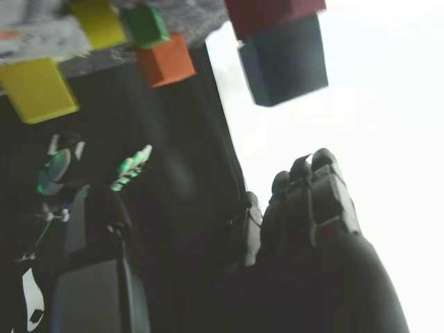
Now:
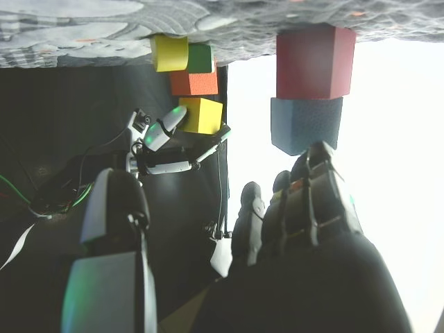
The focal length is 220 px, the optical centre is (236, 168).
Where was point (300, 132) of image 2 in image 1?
[274, 73]
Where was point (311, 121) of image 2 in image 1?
[283, 55]
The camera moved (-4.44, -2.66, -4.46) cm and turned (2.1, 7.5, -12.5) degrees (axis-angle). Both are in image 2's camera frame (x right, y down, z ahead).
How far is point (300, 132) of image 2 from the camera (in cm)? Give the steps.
Match in image 1: (274, 73)
Lens distortion: small
Without the rotation = (274, 73) rotated by (-2.1, -7.5, 12.5) degrees = (263, 91)
Disparity in y = 91 - 132 = -41 px
Pixels from centre = 91 - 168 = -77 px
Depth = (focal length × move down - pixels from centre × move ahead) / disparity = (220 × (-2.66) - (-77) × (-4.46)) / (-41) = (-585.2 - 343.42) / (-41) = -928.62 / (-41) = 22.6 cm
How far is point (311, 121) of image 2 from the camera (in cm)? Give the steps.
Match in image 1: (283, 55)
Lens distortion: small
Without the rotation = (283, 55) rotated by (-2.1, -7.5, 12.5) degrees = (275, 77)
Disparity in y = 77 - 121 = -44 px
Pixels from centre = 77 - 168 = -91 px
Depth = (focal length × move down - pixels from centre × move ahead) / disparity = (220 × (-2.66) - (-91) × (-4.46)) / (-44) = (-585.2 - 405.86) / (-44) = -991.06 / (-44) = 22.5 cm
